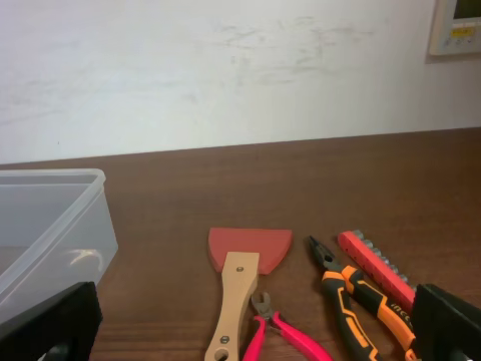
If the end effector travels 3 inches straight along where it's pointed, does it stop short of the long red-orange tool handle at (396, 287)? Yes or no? Yes.
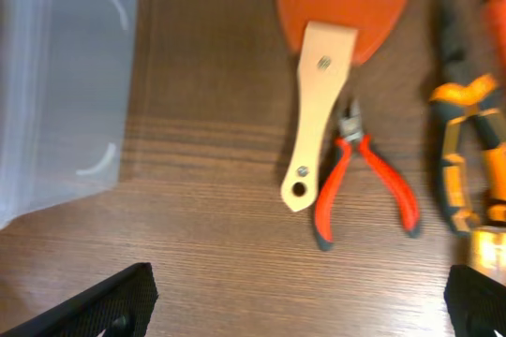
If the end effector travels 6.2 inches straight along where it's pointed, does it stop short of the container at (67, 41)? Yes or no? No.
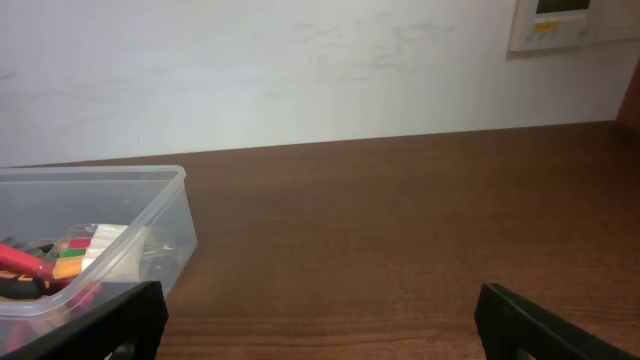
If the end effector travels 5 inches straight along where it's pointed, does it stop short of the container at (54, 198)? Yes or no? Yes.
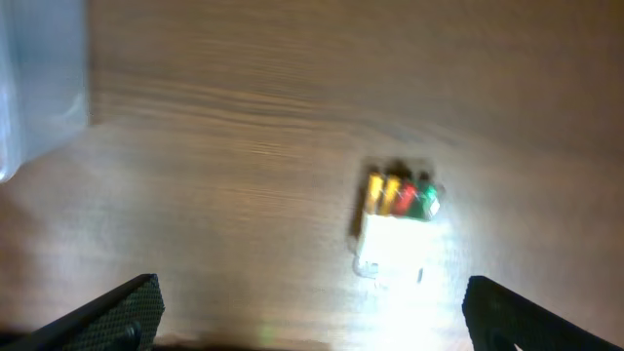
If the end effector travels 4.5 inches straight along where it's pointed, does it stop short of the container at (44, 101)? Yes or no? Yes.
